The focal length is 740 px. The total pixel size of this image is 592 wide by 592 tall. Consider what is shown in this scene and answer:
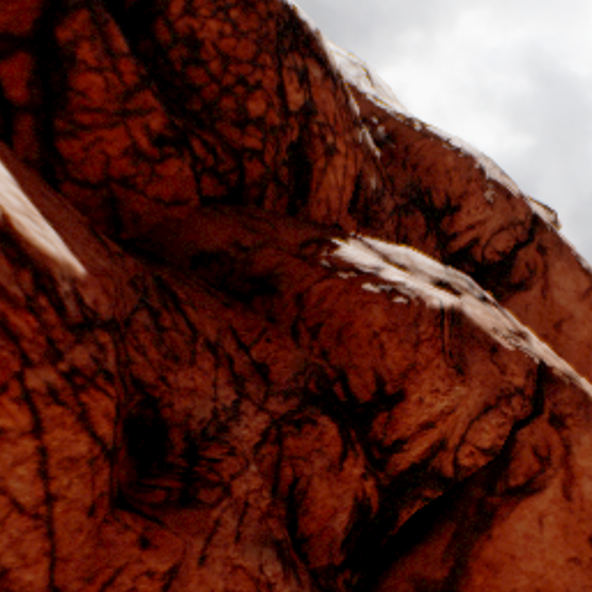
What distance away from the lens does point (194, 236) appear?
17.8m

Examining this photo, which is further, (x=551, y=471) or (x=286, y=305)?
(x=551, y=471)

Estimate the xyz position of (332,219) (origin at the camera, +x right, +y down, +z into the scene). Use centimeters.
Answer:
(128, -216, 2319)

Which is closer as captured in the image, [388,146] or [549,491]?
[549,491]

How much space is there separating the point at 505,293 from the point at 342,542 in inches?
811

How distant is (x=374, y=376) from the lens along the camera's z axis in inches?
630

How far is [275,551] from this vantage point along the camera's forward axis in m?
12.8

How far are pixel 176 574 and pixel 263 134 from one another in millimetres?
11561

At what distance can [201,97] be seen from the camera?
19.2 m

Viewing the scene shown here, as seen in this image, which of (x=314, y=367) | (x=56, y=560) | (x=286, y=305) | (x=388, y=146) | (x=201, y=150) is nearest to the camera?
(x=56, y=560)

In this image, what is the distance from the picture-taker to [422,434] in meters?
16.0

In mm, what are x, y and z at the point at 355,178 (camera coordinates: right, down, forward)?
(2053, -3508, 24118)

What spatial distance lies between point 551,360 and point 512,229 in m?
12.6

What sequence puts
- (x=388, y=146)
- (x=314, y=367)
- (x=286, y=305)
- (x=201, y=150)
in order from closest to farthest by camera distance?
1. (x=314, y=367)
2. (x=286, y=305)
3. (x=201, y=150)
4. (x=388, y=146)

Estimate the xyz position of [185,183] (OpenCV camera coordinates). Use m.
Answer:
(-2.21, -2.32, 17.98)

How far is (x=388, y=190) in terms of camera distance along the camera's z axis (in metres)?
28.6

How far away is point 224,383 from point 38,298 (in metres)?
4.92

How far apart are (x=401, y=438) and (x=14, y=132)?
9.61m

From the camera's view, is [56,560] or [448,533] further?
[448,533]

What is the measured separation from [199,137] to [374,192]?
10.3 m

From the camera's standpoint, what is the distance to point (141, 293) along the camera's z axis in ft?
41.6

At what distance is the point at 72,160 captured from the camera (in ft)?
55.7

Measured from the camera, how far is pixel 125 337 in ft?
38.2
